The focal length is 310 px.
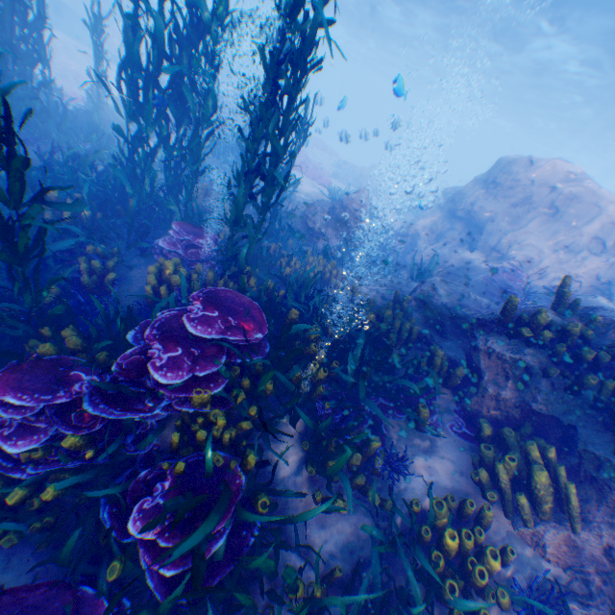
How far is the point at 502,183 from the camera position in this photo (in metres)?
12.3

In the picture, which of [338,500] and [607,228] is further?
[607,228]

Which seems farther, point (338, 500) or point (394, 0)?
point (394, 0)

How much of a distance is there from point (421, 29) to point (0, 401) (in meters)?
36.6

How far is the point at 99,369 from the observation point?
11.9 ft

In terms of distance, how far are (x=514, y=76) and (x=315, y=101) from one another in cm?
2532

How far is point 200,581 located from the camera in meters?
2.35

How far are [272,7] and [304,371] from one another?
53.3 m

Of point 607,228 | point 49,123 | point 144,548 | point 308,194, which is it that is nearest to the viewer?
point 144,548

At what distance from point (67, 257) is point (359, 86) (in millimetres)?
89760

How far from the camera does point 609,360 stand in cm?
416

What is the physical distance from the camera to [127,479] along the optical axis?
3.29m

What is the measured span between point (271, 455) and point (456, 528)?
243 cm

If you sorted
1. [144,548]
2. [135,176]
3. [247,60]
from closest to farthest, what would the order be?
1. [144,548]
2. [135,176]
3. [247,60]

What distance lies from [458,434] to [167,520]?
13.0ft

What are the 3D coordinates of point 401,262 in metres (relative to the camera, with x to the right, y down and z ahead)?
(4.46, -2.13, 14.64)

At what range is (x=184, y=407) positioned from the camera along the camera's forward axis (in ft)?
11.6

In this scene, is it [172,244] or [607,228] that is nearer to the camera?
[172,244]

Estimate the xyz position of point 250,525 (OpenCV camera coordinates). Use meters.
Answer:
(-0.63, 2.40, 3.39)

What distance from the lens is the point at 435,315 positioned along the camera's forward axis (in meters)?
6.81

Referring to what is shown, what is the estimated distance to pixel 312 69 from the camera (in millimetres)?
4398

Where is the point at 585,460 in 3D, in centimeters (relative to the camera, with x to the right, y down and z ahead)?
(341, 188, 377)

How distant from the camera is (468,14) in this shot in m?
20.9
